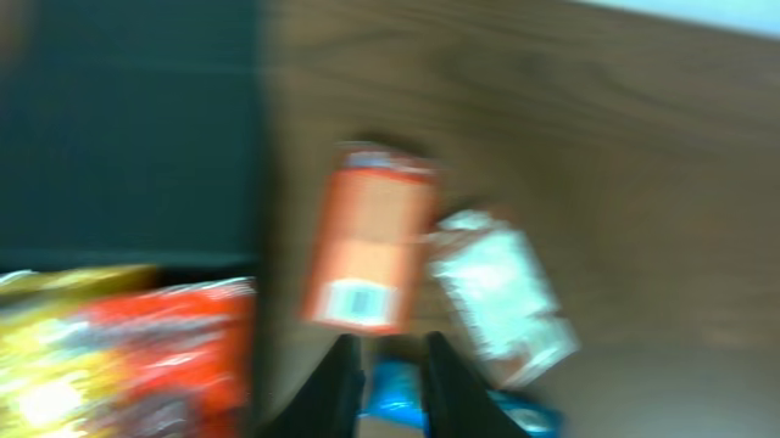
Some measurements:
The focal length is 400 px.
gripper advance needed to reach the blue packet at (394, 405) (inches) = 6.0
